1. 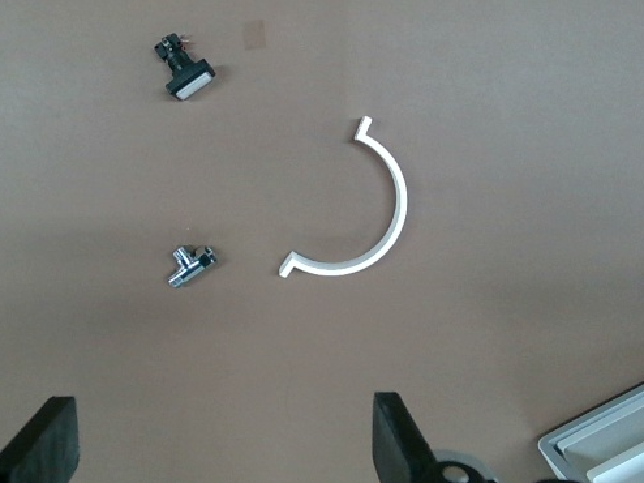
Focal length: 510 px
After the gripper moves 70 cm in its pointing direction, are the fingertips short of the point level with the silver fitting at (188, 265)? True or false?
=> false
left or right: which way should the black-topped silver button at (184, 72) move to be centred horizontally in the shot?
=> right
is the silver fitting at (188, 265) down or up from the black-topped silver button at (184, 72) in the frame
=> down
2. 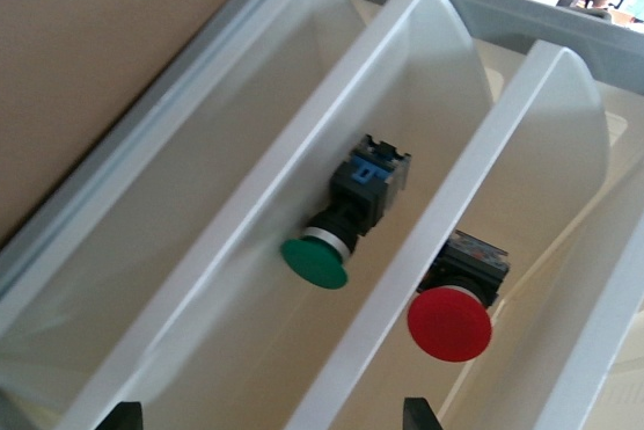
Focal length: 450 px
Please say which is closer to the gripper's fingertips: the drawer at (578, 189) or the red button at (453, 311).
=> the red button
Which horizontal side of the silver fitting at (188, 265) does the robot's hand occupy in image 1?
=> right
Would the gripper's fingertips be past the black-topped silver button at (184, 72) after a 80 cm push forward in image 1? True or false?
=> true
